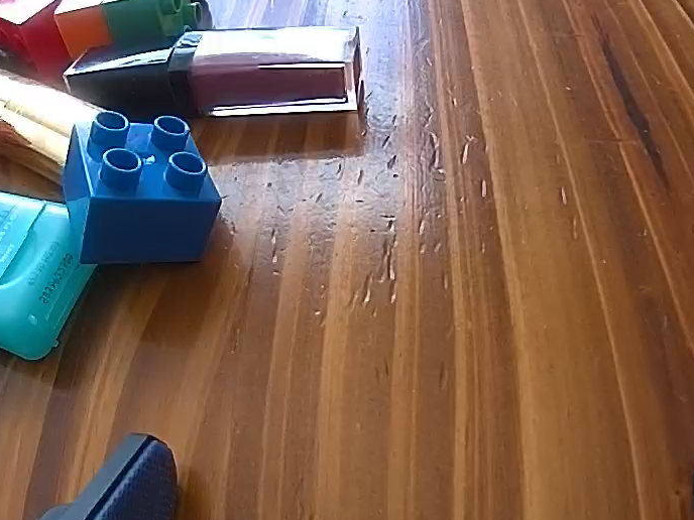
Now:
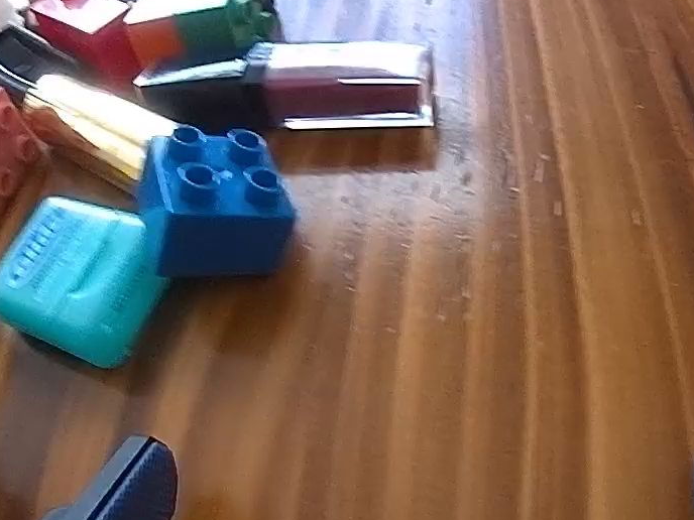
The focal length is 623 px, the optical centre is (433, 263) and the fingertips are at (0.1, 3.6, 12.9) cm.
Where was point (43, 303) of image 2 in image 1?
out of view
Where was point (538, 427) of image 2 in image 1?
[469, 408]
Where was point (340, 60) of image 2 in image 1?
[267, 47]
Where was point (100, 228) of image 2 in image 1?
[26, 218]
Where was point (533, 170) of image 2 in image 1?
[459, 152]
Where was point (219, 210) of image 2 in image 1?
[142, 195]
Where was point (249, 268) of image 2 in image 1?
[175, 254]
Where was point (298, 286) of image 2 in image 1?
[223, 272]
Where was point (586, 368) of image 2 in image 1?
[516, 346]
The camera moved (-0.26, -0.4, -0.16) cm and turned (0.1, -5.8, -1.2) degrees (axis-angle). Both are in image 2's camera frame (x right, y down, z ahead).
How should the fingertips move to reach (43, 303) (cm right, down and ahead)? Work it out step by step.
Same point in image 1: out of view, so can't triangulate
Depth ≈ 13.1 cm
Right of the camera ≈ -9.5 cm
Down from the camera ≈ 1.0 cm
From the fingertips = (right, down, depth) − fingertips = (-9.5, 1.0, 13.1) − (0.1, 3.6, 12.9) = (-9.6, -2.6, 0.2) cm
Is that point where the fingertips would close? no
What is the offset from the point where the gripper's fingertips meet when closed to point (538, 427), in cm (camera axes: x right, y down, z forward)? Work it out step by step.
Same point in image 1: (469, 408)
Lens distortion: too large to triangulate
Depth ≈ 12.2 cm
Right of the camera = (x − centre x) × depth / focal length = (538 − 433) × 12.2 / 623 = 2.1 cm
Down from the camera = (y − centre y) × depth / focal length = (427 − 263) × 12.2 / 623 = 3.2 cm
From the fingertips = (right, down, depth) − fingertips = (2.1, 3.2, 12.2) − (0.1, 3.6, 12.9) = (2.0, -0.4, -0.7) cm
Is that point where the fingertips would close? maybe
